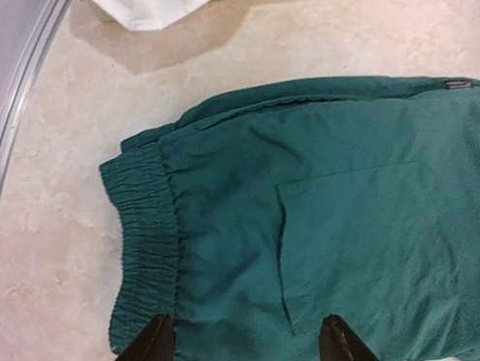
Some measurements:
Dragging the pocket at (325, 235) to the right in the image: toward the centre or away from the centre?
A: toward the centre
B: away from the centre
B
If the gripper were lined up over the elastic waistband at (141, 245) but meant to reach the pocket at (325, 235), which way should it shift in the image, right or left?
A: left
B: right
B
